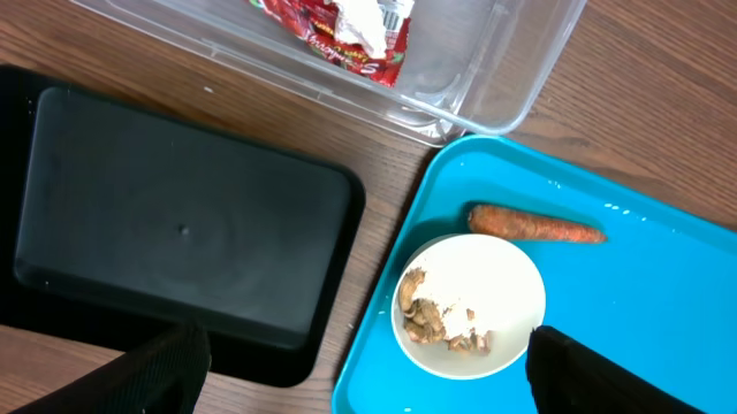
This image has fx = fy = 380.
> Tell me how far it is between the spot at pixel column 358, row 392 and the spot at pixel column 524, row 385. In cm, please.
~16.0 centimetres.
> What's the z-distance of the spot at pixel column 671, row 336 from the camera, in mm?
~358 millimetres.
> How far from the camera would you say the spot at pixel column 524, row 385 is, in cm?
~35.8 centimetres.
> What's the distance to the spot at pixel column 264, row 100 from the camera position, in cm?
~29.5 centimetres.
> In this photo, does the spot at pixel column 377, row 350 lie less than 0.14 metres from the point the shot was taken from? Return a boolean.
False
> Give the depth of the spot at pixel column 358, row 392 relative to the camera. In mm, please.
~348 millimetres.
